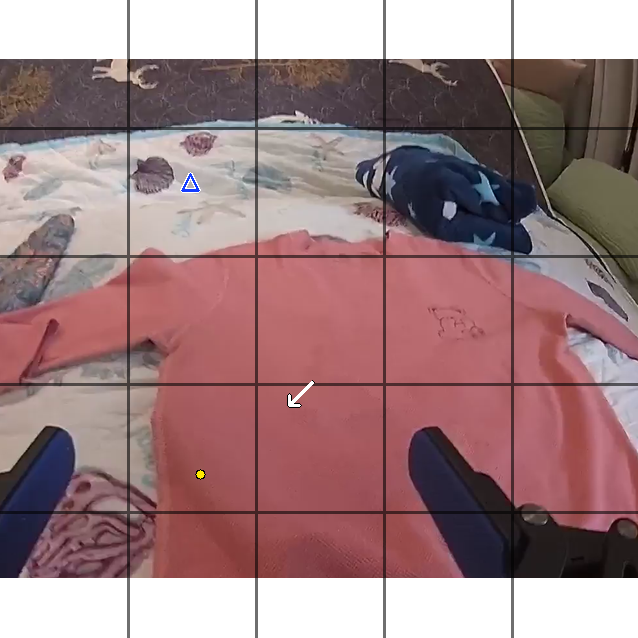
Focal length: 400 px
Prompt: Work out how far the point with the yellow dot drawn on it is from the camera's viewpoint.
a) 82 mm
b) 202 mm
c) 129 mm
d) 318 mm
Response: b) 202 mm

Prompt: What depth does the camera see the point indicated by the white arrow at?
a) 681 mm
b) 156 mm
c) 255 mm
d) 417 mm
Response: c) 255 mm

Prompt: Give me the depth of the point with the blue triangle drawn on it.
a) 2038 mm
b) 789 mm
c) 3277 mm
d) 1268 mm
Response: b) 789 mm

